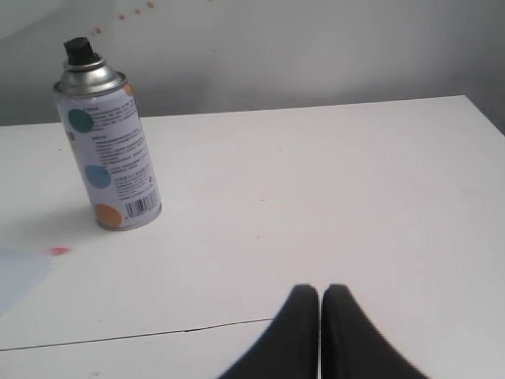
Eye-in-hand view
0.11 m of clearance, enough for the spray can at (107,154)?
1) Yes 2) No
1)
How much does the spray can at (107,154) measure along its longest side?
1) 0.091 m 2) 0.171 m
2)
